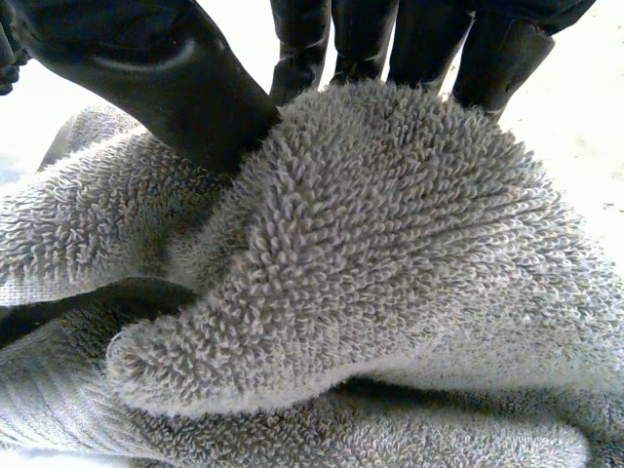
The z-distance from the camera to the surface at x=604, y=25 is 51.0 centimeters.
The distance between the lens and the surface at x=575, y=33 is 52.8 centimeters.
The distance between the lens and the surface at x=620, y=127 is 52.7 centimeters.
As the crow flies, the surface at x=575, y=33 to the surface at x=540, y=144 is 15.3 centimeters.
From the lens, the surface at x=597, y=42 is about 51.8 centimeters away.
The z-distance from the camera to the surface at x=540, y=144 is 58.6 centimeters.
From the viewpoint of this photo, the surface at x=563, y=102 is 55.6 centimeters away.
